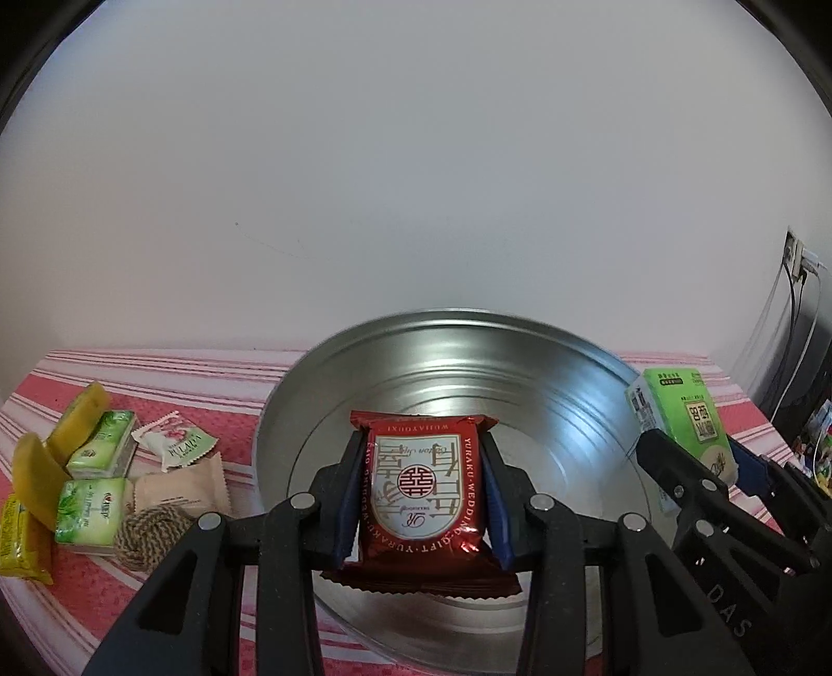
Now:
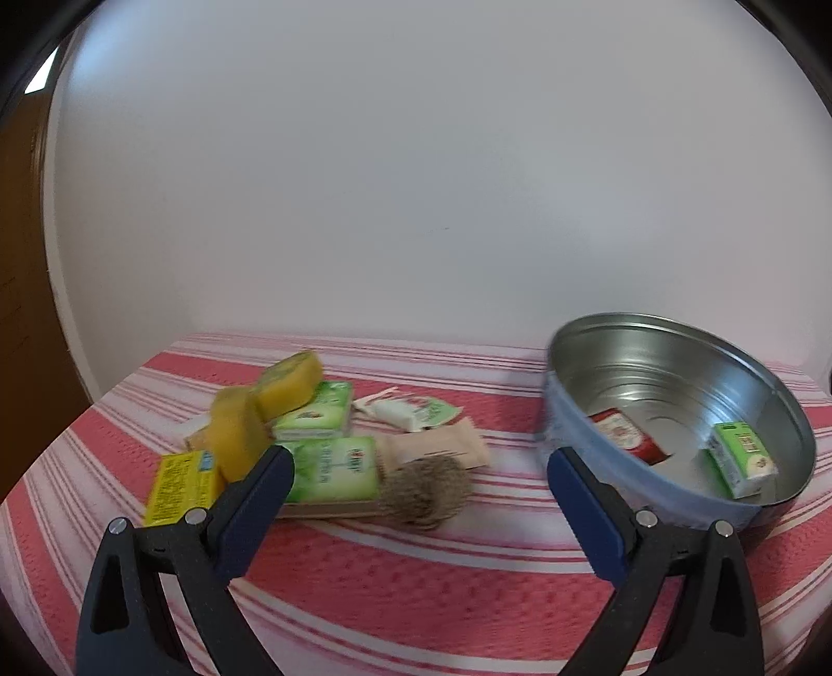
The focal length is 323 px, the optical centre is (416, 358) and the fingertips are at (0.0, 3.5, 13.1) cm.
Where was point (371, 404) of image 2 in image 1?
[143, 436]
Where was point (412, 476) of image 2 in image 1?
[126, 532]
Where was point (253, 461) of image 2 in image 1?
[44, 503]
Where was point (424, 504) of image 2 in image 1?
[136, 560]
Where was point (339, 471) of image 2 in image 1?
[94, 516]
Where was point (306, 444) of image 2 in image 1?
[79, 485]
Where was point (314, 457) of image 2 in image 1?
[82, 500]
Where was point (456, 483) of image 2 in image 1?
[165, 539]
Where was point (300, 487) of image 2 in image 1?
[72, 529]
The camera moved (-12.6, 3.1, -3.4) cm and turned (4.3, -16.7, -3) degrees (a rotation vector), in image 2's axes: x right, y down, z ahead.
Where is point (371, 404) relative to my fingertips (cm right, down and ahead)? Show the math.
Same point in image 1: (143, 436)
Lens distortion: too large to triangulate
Depth by eye ≈ 28.4 cm
Right of the camera = (x - centre x) · depth / focal length = (371 - 416) · 28.4 / 323 = -4.0 cm
Down from the camera = (y - centre y) · depth / focal length = (404 - 358) · 28.4 / 323 = 4.0 cm
From the fingertips = (right, down, depth) - fingertips = (-4.0, 4.0, 28.4) - (0.0, 3.5, 13.1) = (-4.0, 0.5, 15.3) cm
Between the fingers? no
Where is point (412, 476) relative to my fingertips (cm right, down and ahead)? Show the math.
Same point in image 1: (126, 532)
Lens distortion: too large to triangulate
Depth by eye ≈ 17.7 cm
Right of the camera ≈ -0.2 cm
Down from the camera ≈ 6.8 cm
From the fingertips = (right, down, depth) - fingertips = (-0.2, 6.8, 17.7) - (0.0, 3.5, 13.1) = (-0.2, 3.3, 4.6) cm
Between the fingers? no
